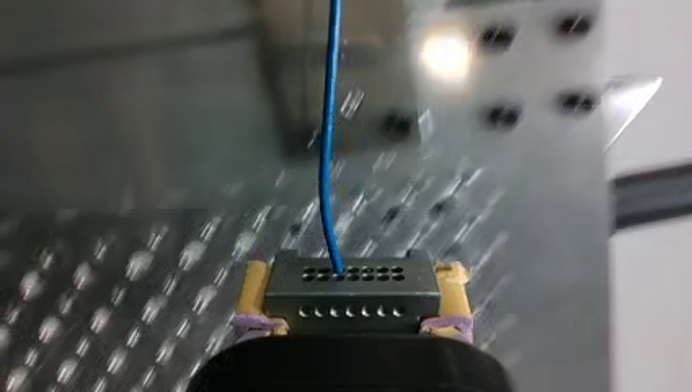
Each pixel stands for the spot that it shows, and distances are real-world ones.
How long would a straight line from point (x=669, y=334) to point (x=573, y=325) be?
Approx. 5.9 centimeters.
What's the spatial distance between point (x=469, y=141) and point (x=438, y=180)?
Approx. 1.9 centimeters.
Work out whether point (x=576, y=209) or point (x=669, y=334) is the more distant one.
Point (x=669, y=334).
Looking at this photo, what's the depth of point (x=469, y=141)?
Approx. 18.8 centimeters.
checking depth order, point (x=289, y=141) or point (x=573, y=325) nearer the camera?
Point (x=289, y=141).
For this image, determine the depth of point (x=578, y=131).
Approx. 19.2 centimeters.
